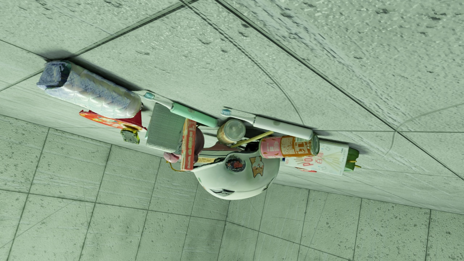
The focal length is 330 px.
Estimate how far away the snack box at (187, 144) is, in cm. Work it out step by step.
Edges: (190, 119), (186, 170)
Actual size across the view ≈ 14.6 cm
Size in the image = √((190 − 186)² + (170 − 119)²) = 51 px
Distance = focal length × actual size ÷ size in the image = 330 × 14.6 ÷ 51 = 94.5 cm
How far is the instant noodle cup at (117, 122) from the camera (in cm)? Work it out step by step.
Edges: (79, 115), (141, 116)
Actual size across the view ≈ 18.2 cm
Size in the image = √((141 − 79)² + (116 − 115)²) = 62 px
Distance = focal length × actual size ÷ size in the image = 330 × 18.2 ÷ 62 = 96.9 cm
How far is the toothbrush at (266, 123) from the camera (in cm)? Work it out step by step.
Edges: (221, 112), (312, 136)
Actual size across the view ≈ 22.0 cm
Size in the image = √((312 − 221)² + (136 − 112)²) = 94 px
Distance = focal length × actual size ÷ size in the image = 330 × 22.0 ÷ 94 = 77.2 cm
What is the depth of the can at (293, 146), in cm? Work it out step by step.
Edges: (259, 148), (319, 144)
Actual size across the view ≈ 15.4 cm
Size in the image = √((319 − 259)² + (148 − 144)²) = 60 px
Distance = focal length × actual size ÷ size in the image = 330 × 15.4 ÷ 60 = 84.7 cm
